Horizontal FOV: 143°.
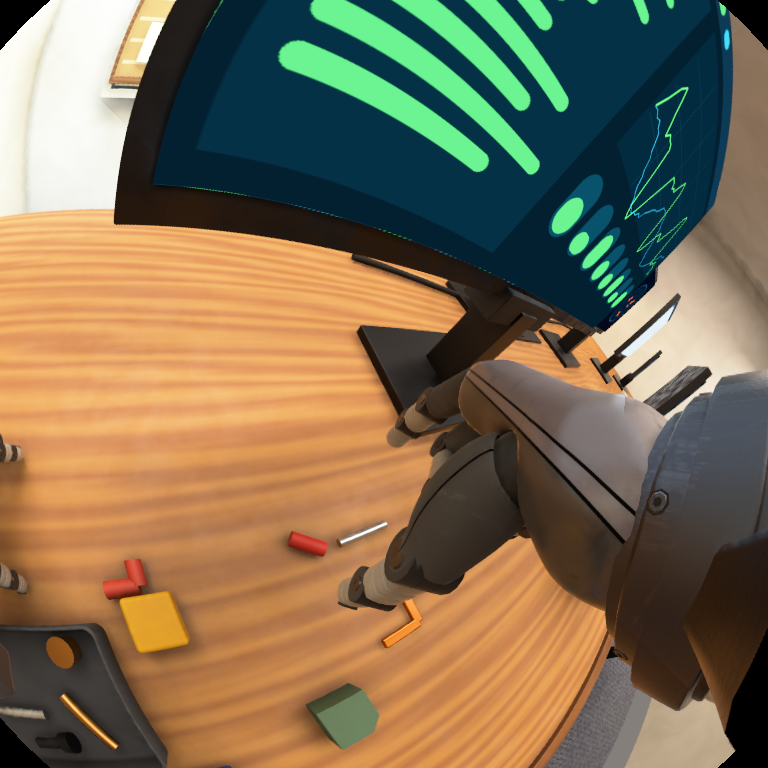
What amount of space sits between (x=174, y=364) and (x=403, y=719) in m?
0.455

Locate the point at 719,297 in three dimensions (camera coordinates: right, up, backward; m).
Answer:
(3.557, 0.917, -1.734)

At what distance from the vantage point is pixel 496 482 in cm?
6.9

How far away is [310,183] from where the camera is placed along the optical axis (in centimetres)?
14.1

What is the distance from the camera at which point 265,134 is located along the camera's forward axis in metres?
0.105

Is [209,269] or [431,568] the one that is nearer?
[431,568]

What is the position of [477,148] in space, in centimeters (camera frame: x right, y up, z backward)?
(6.2, 15.6, -15.5)

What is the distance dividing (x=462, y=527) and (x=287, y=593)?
0.782ft

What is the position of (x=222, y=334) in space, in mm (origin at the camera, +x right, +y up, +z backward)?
(-206, 63, -351)

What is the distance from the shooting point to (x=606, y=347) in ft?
9.494

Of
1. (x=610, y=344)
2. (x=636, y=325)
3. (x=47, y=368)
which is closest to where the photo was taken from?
(x=47, y=368)

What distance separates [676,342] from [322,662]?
3.873 meters

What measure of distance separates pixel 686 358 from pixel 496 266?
11.973 ft

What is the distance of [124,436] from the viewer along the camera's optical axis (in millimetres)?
216

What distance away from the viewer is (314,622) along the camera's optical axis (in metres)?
0.215

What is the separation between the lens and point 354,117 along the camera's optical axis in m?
0.115

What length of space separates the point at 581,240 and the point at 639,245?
0.238m

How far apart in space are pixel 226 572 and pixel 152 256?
44.5 centimetres

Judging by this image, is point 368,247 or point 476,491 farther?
point 368,247

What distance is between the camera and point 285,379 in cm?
36.6

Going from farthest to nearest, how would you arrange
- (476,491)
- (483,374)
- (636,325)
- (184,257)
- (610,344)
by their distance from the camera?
(610,344) → (636,325) → (184,257) → (483,374) → (476,491)

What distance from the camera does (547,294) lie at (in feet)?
1.279

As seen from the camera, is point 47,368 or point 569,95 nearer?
point 569,95
